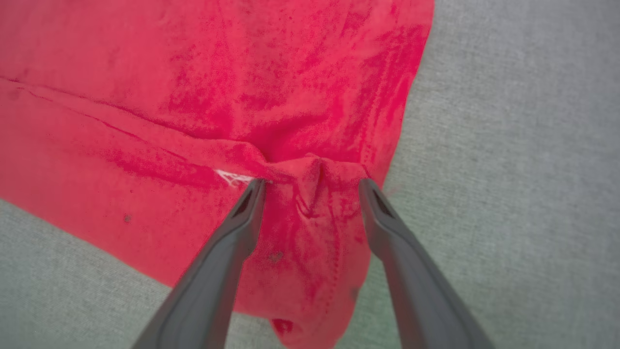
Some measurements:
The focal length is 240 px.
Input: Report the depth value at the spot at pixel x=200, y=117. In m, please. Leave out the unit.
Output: 0.124
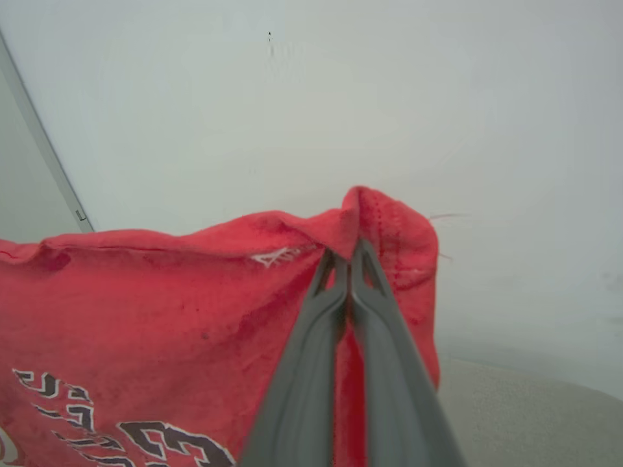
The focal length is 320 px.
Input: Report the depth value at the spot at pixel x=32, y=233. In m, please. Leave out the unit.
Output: 0.948
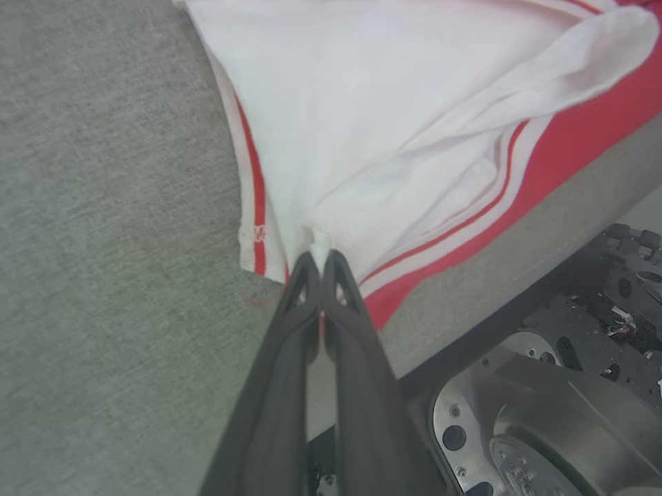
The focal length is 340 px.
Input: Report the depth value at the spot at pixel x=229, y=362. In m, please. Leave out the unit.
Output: 0.121
